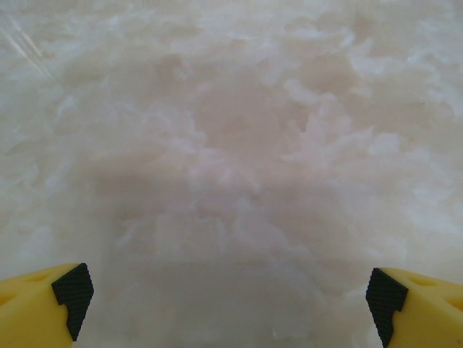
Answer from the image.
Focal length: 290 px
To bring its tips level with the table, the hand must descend 0.05 m.
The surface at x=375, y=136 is 0.00 m above the table.
